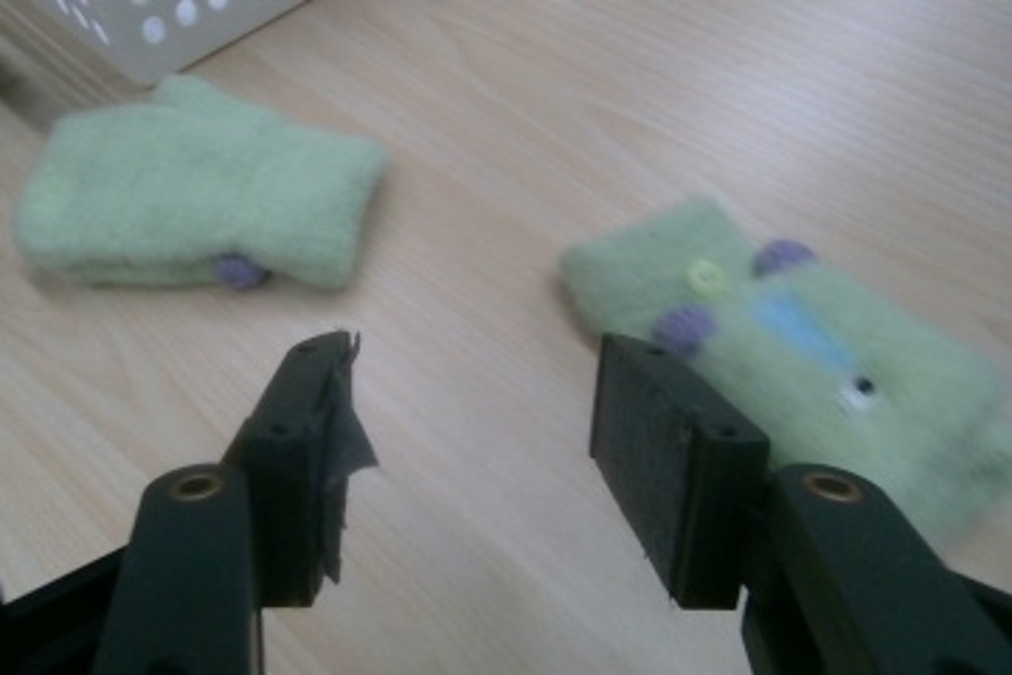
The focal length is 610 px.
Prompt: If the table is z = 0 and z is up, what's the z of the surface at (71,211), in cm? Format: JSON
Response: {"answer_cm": 2.1}

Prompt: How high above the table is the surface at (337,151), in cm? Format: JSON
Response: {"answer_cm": 1.5}

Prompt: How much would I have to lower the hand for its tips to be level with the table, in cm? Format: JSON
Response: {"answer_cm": 6.0}

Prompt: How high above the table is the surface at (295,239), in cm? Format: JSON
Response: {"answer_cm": 1.6}

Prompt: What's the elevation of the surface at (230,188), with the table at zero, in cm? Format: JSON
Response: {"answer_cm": 2.0}

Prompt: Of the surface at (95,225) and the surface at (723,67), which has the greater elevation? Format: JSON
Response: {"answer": "surface at (95,225)"}

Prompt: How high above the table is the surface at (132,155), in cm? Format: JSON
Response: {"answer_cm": 2.4}

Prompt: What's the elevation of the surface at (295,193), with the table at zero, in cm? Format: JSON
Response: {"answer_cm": 1.8}

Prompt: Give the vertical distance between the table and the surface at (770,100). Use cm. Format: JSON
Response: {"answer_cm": 0.0}

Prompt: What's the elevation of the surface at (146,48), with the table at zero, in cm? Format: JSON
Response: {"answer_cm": 1.7}

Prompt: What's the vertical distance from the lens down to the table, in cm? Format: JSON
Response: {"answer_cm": 15.9}

